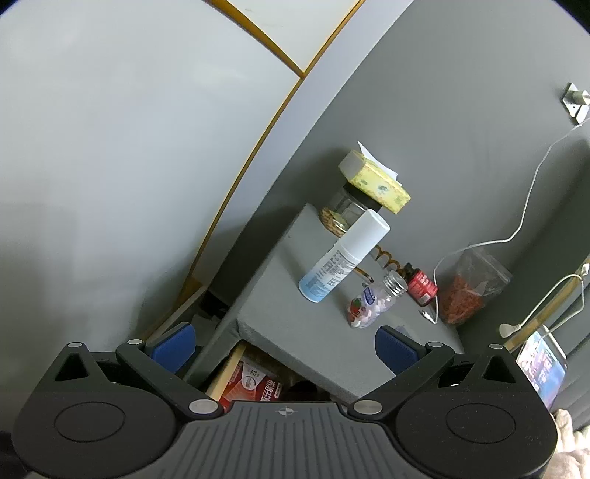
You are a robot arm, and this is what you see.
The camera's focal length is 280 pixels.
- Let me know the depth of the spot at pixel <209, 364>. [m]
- approx. 0.262 meters
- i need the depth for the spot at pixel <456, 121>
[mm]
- approx. 436 millimeters
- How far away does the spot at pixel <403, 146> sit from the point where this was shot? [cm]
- approx. 48.7 centimeters
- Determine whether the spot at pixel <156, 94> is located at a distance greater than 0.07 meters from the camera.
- yes
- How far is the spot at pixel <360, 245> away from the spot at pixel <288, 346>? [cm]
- approx. 12.2 centimeters
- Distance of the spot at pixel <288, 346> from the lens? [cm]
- approx. 23.5 centimeters
